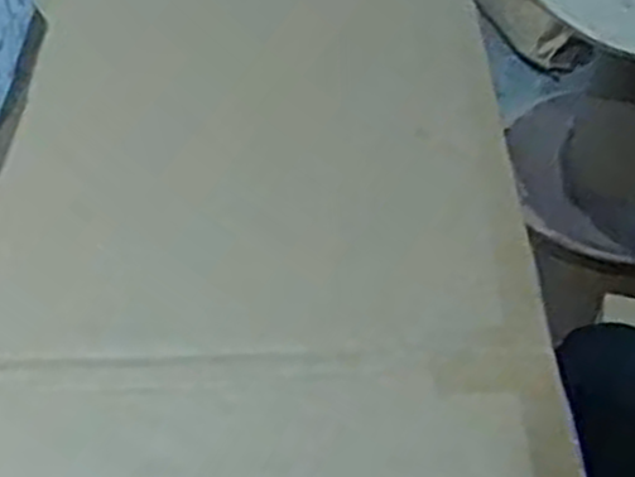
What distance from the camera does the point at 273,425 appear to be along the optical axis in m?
0.523

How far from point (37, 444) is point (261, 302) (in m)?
0.140

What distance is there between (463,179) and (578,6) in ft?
1.774

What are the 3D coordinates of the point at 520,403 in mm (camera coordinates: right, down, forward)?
(108, 88, 529)

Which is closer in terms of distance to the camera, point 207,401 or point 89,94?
point 207,401

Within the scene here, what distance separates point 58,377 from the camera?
0.537m

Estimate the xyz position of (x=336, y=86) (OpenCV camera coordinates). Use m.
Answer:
(0.013, -0.102, 0.685)

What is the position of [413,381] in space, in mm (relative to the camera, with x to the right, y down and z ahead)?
(52, 78, 541)

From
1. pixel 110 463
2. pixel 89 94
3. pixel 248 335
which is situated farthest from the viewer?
pixel 89 94

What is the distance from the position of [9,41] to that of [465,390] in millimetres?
396

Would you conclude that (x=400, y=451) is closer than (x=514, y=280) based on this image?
Yes

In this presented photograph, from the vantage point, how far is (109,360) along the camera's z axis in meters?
0.547

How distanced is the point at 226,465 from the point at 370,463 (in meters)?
0.073

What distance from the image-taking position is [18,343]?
55.1 cm

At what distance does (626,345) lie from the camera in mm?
699

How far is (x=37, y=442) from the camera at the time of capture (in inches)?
20.00

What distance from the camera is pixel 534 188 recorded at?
1.238 meters

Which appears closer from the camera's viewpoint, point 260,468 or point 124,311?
point 260,468

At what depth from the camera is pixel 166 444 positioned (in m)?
0.512

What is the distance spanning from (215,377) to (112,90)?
0.974 ft

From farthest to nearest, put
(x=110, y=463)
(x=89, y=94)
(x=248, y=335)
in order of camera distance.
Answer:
(x=89, y=94)
(x=248, y=335)
(x=110, y=463)

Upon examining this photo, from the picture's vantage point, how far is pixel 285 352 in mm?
554

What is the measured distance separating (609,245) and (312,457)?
82.5cm
